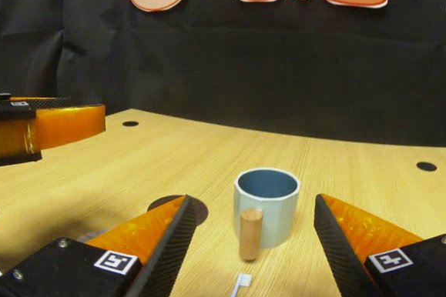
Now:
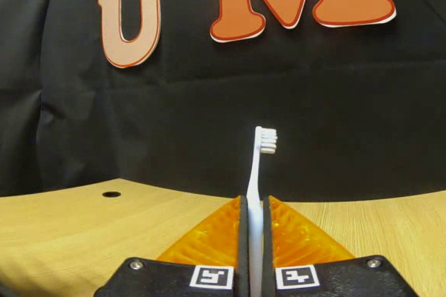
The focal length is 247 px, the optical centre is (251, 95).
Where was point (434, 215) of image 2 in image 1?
[390, 161]
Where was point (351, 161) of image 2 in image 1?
[332, 107]
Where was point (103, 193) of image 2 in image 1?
[123, 123]
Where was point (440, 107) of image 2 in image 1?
[408, 78]
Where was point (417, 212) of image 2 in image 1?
[378, 156]
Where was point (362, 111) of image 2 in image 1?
[346, 70]
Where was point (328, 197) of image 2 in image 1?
[311, 134]
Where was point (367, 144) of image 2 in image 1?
[346, 95]
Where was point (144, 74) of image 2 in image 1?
[169, 18]
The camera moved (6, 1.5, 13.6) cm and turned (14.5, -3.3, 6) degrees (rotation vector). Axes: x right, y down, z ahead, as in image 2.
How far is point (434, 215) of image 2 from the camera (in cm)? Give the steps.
In image 1: (390, 161)
Lens distortion: too large to triangulate
Depth by eye: about 30.7 cm
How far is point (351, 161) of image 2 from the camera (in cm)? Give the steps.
In image 1: (332, 107)
Lens distortion: too large to triangulate
Depth by eye: about 45.5 cm
